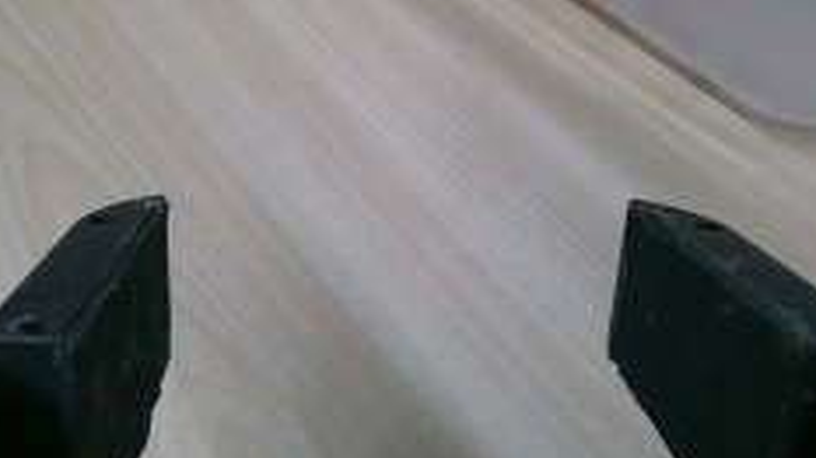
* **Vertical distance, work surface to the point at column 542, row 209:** 0.0 cm.
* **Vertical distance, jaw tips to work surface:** 5.1 cm.
